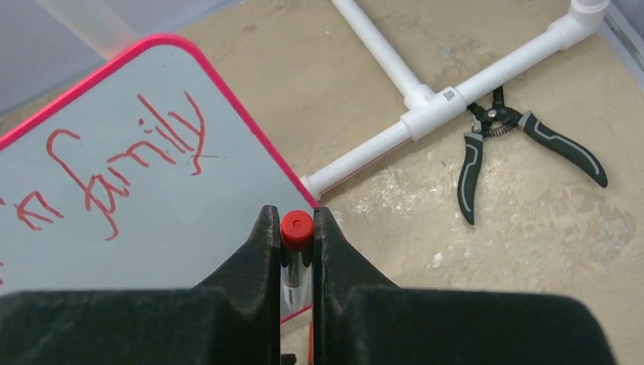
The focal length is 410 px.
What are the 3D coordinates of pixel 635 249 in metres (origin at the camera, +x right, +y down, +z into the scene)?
(0.279, 0.060, 0.375)

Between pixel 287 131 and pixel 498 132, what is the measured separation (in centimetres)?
25.5

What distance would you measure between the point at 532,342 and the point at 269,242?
0.080 m

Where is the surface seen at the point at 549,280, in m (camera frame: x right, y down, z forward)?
(0.210, 0.091, 0.387)

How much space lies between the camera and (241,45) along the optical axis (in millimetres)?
629

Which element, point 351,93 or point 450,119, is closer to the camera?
point 450,119

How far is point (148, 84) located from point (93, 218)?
0.116 m

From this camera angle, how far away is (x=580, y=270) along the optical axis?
382 millimetres

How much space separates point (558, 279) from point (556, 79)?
0.712 feet

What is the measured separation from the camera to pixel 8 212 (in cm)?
27.1

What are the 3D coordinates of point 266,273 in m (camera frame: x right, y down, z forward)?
(-0.012, 0.020, 0.088)

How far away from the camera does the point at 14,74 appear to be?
743 millimetres

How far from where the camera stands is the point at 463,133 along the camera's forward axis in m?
0.463

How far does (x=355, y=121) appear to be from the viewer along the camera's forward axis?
514mm

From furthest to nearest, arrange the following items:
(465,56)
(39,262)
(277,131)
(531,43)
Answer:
(277,131), (465,56), (531,43), (39,262)

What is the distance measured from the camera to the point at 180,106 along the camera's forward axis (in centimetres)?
25.8

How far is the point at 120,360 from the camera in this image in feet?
0.102

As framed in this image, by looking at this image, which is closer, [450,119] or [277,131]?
[450,119]

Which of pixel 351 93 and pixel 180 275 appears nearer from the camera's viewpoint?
pixel 180 275

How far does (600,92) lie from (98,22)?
1.537ft

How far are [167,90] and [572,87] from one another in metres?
0.417

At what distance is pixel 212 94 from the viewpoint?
0.259 m

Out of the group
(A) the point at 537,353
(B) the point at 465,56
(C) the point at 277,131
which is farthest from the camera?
(C) the point at 277,131
